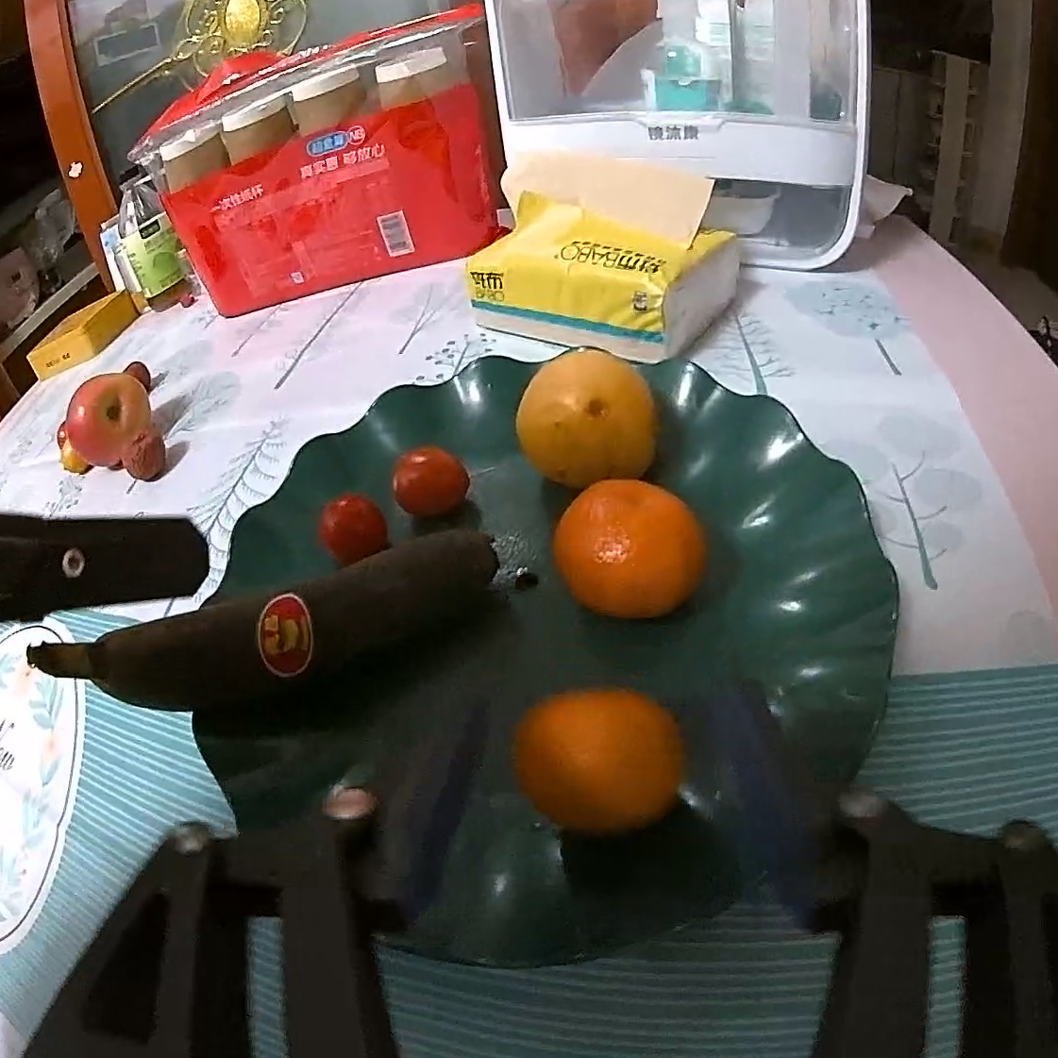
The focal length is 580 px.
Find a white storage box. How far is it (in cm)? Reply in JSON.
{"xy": [678, 82], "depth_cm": 28.5}
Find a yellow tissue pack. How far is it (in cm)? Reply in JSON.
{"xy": [602, 276], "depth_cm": 27.0}
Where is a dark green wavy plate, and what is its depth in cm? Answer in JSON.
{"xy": [819, 554], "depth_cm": 18.5}
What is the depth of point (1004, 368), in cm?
28.3
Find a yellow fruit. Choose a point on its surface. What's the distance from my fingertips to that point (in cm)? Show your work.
Where the fingertips would meet: pixel (607, 700), depth: about 12.9 cm
Yellow fruit: pixel (588, 417), depth: about 19.9 cm
Ahead = object depth - fingertip depth = 19.9 - 12.9 = 7.0 cm
Right of the fingertips: about -0.6 cm
Down from the fingertips: about -8.0 cm
Straight-line distance = sqrt(ahead^2 + right^2 + down^2) = sqrt(7.0^2 + (-0.6)^2 + (-8.0)^2) = 10.6 cm
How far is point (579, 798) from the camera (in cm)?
12.1
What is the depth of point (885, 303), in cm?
33.4
